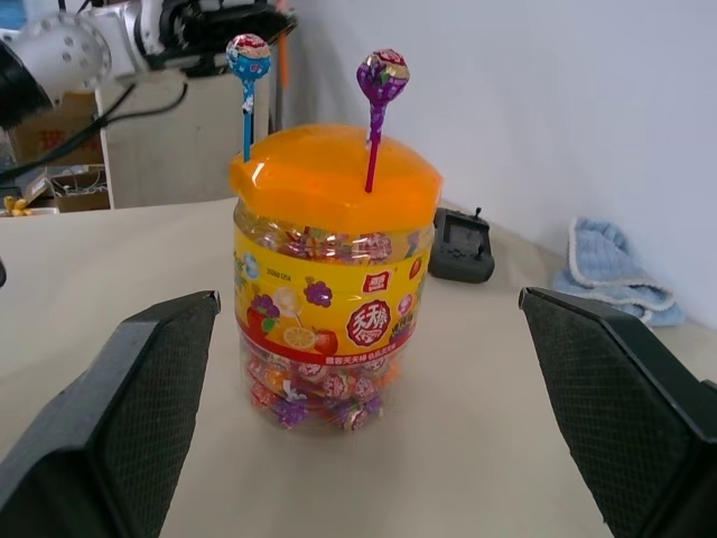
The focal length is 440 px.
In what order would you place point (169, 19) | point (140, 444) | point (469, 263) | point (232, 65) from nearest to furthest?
1. point (140, 444)
2. point (232, 65)
3. point (169, 19)
4. point (469, 263)

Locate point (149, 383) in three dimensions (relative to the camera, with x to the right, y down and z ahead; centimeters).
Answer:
(-3.1, 1.8, 6.7)

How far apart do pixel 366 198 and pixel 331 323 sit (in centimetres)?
8.8

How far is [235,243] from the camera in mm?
316

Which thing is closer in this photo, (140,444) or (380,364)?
(140,444)

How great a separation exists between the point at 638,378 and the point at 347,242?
0.704 ft

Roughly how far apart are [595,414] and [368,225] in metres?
0.20

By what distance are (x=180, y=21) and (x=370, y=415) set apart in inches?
13.70

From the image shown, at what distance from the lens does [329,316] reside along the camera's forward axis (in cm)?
29.5

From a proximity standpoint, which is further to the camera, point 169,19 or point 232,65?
point 169,19

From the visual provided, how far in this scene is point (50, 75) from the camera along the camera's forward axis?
33.6 centimetres

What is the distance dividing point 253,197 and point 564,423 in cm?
22.9

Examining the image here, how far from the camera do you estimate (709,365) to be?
511 mm

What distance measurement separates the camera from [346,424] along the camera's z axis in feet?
1.17

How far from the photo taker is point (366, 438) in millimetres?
355

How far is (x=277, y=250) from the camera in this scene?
0.28m

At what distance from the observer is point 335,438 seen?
35.1 cm

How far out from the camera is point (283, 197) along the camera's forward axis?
0.27 meters

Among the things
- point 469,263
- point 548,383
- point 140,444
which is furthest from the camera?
point 469,263

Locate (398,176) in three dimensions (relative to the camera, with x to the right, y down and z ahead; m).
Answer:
(0.029, -0.057, 0.277)

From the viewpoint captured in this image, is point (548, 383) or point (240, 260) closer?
point (548, 383)

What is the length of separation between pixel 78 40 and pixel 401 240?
0.961ft

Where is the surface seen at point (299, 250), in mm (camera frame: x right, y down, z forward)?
(-32, -11, 276)
